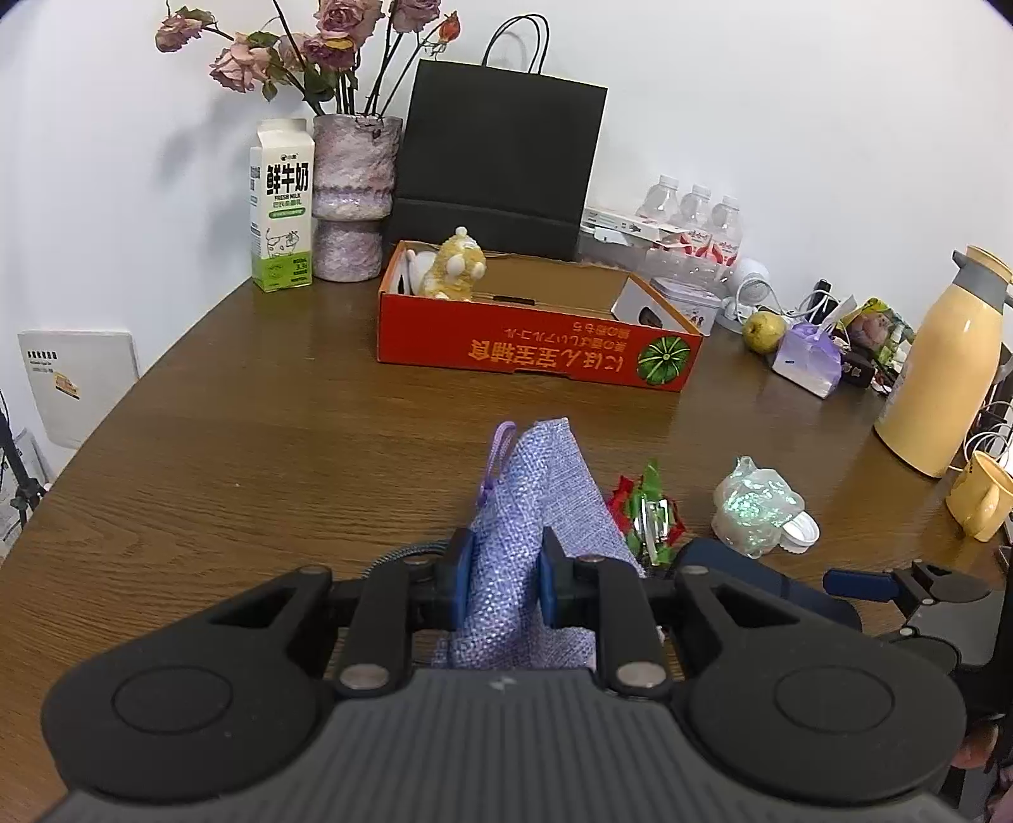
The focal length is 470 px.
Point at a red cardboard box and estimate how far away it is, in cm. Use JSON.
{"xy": [536, 315], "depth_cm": 42.5}
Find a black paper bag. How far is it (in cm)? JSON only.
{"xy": [497, 149], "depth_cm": 54.3}
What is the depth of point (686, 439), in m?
0.418
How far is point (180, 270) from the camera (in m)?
0.676
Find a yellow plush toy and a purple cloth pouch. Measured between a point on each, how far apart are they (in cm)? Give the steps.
Yellow plush toy: pixel (459, 264), depth ≈ 49.6 cm
Purple cloth pouch: pixel (543, 484), depth ≈ 14.7 cm
Offset in the image plane ≈ 20.2 cm
Depth offset = 49.6 - 14.7 = 34.9 cm
Total distance = √(offset in the image plane² + depth offset²) = √(20.2² + 34.9²) = 40.3 cm
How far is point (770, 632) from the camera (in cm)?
6.4
